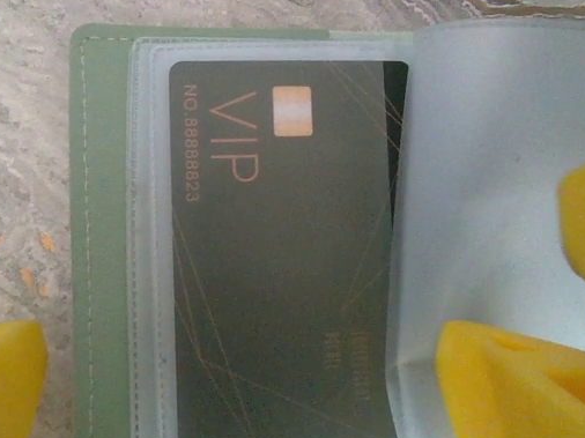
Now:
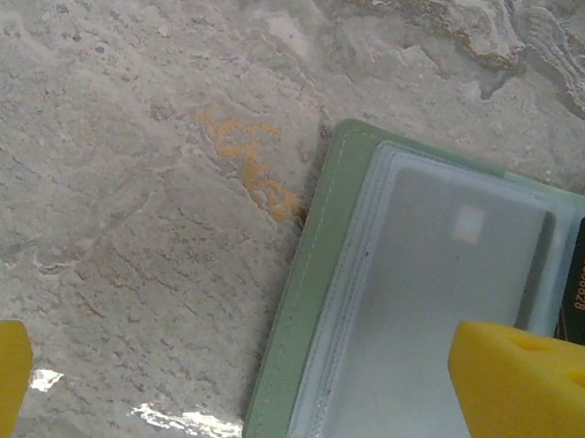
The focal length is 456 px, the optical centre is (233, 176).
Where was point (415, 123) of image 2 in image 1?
[40, 46]
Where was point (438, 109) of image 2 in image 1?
[70, 21]
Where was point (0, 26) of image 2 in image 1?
out of view
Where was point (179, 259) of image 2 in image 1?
out of view
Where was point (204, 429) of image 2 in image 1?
out of view
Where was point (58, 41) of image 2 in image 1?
out of view
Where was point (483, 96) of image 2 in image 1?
out of view
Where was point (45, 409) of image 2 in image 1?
out of view
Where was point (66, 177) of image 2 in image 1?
out of view
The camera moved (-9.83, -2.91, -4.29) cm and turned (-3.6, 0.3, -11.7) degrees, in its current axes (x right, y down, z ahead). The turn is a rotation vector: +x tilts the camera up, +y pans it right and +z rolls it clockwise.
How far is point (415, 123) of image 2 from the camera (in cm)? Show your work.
In image 1: (40, 46)
Lens distortion: small
With the camera's turn undone = (40, 46) rotated by (3.6, -0.3, 11.7) degrees = (67, -24)
Disparity in x = 67 - 415 = -348 px
Pixels from centre = 67 - 233 = -166 px
Depth = (focal length · move right - pixels from centre · move ahead) / disparity = (456 · (-9.83) - (-166) · (-4.29)) / (-348) = (-4482.48 - 712.14) / (-348) = -5194.62 / (-348) = 14.9 cm
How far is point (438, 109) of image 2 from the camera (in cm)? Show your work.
In image 1: (70, 21)
Lens distortion: small
With the camera's turn undone = (70, 21) rotated by (3.6, -0.3, 11.7) degrees = (102, -43)
Disparity in x = 102 - 438 = -336 px
Pixels from centre = 102 - 233 = -131 px
Depth = (focal length · move right - pixels from centre · move ahead) / disparity = (456 · (-9.83) - (-131) · (-4.29)) / (-336) = (-4482.48 - 561.99) / (-336) = -5044.47 / (-336) = 15.0 cm
